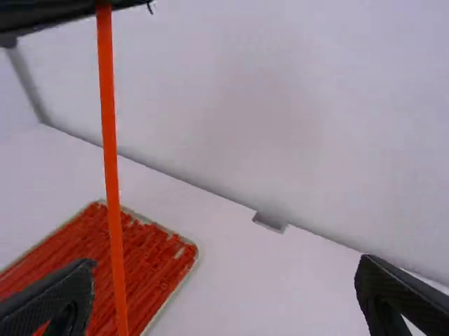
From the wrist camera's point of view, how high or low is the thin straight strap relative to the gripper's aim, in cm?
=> Up by 8.4 cm
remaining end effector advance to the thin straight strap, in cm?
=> 6.3 cm
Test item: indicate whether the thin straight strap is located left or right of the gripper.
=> Left
